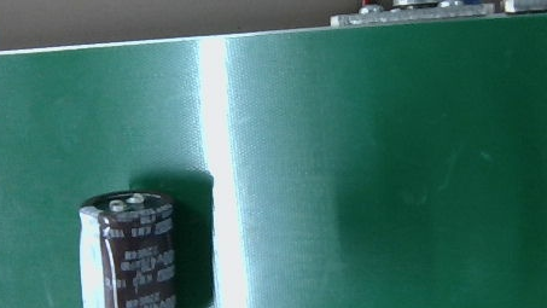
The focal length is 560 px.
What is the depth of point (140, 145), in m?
0.20
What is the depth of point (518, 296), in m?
0.17
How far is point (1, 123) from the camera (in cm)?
21.6
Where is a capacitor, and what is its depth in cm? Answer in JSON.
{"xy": [126, 240], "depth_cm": 18.5}
